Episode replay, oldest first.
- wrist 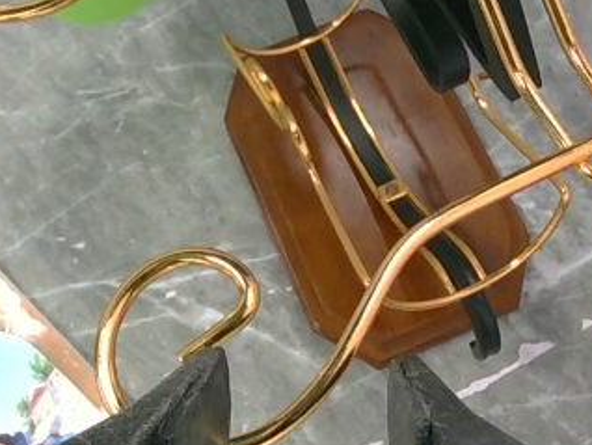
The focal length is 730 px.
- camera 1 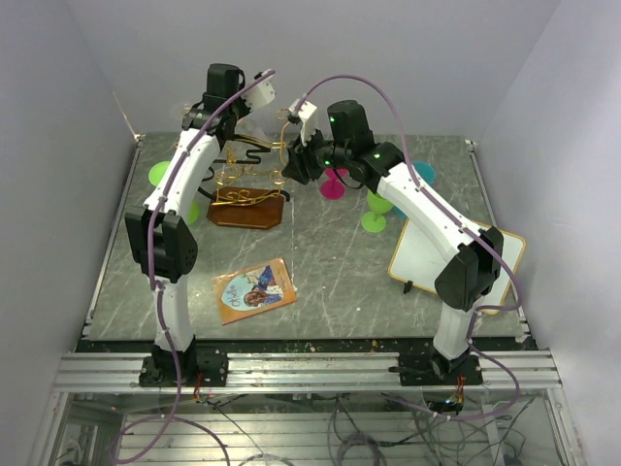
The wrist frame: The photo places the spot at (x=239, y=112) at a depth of 46.7 cm.
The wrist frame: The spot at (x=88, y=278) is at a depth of 45.4 cm.
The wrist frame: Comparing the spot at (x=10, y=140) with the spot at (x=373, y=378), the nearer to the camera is the spot at (x=373, y=378).
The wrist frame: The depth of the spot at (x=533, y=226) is 43.2 cm.
